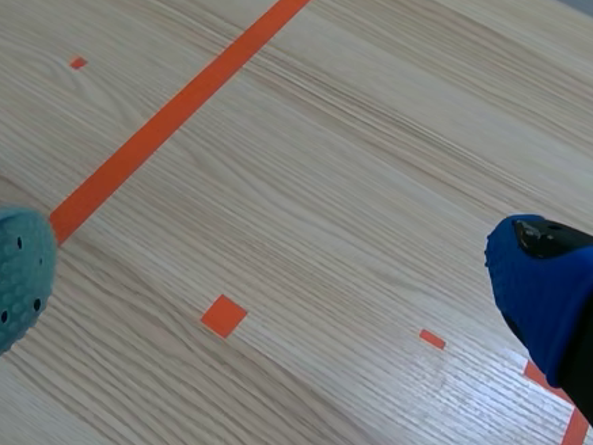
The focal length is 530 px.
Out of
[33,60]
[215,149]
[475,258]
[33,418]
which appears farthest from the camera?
[33,60]

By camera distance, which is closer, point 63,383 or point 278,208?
point 63,383

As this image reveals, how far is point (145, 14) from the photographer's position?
1.347ft

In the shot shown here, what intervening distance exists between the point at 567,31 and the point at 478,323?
0.28 m

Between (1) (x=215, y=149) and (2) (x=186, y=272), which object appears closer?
(2) (x=186, y=272)

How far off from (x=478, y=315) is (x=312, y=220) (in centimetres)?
11.6

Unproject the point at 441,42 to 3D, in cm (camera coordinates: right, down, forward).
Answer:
(11.6, -14.4, 41.8)

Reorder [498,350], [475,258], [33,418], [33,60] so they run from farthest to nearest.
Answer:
1. [33,60]
2. [475,258]
3. [498,350]
4. [33,418]

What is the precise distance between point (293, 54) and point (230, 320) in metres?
0.21

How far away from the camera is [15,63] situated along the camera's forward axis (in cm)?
38.0

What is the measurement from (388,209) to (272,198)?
2.98 inches

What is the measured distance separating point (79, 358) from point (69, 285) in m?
0.04

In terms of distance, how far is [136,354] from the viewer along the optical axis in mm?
292

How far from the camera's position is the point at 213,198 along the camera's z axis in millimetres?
340

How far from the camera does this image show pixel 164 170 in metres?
0.35

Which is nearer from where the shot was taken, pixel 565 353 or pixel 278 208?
pixel 565 353

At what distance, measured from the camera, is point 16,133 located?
353mm

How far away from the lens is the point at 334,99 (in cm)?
38.3

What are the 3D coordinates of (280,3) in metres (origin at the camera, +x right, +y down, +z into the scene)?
(-0.013, -0.177, 0.426)

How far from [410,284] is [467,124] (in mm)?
136

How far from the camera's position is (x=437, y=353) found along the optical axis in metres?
0.30

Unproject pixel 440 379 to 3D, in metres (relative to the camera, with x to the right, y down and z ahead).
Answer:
(0.081, 0.088, 0.295)

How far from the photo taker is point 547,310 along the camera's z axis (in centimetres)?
9.3
